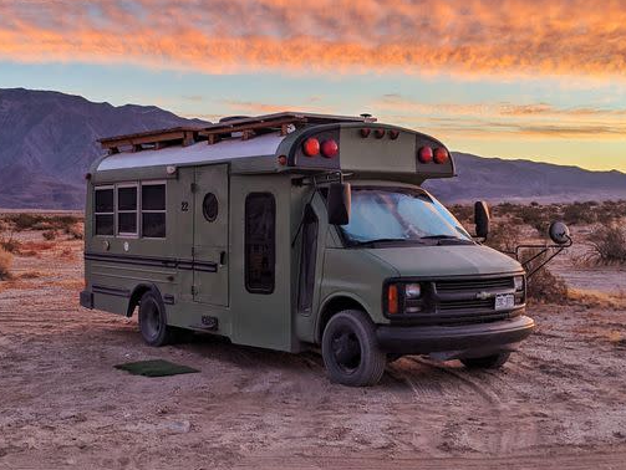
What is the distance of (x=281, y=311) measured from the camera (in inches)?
415

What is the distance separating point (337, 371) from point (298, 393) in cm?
50

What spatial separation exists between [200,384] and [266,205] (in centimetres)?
211

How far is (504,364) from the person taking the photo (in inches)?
446

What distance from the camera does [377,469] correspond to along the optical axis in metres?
7.09

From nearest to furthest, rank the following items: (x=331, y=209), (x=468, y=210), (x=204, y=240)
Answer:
(x=331, y=209), (x=204, y=240), (x=468, y=210)

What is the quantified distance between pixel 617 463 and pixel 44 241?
39410 mm

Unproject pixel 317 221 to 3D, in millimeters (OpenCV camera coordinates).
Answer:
(53, -139, 10287)

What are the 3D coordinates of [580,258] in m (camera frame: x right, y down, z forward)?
(7.85, 0.68, 28.50)

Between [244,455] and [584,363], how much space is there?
5.49 meters

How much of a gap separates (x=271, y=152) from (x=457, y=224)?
2275 millimetres

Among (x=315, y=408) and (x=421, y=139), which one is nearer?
(x=315, y=408)

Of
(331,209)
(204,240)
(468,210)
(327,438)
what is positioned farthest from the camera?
(468,210)

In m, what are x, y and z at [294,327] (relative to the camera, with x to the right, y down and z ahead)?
(-0.20, 1.01, 10.47)

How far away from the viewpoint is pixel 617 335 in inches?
536

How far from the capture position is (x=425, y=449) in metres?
7.62

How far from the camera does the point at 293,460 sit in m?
7.30

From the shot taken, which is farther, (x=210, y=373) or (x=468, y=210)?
(x=468, y=210)

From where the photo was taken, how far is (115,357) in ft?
40.3

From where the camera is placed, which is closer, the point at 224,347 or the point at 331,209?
the point at 331,209

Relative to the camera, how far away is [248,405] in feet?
30.2

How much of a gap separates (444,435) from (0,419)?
3.95m

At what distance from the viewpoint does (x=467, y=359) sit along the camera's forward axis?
11.3 metres
